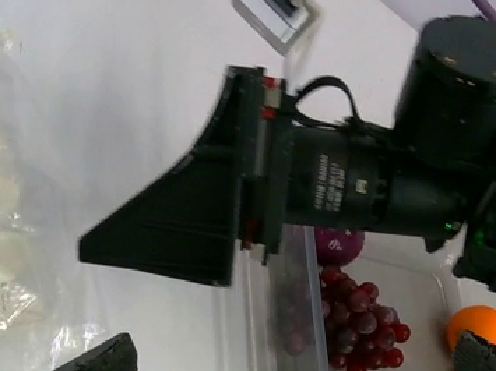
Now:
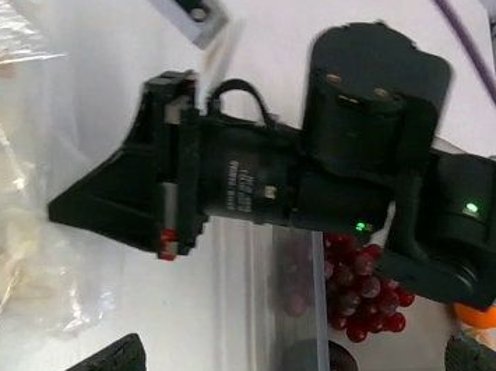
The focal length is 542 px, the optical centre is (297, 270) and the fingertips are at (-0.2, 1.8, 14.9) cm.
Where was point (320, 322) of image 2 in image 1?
[321, 358]
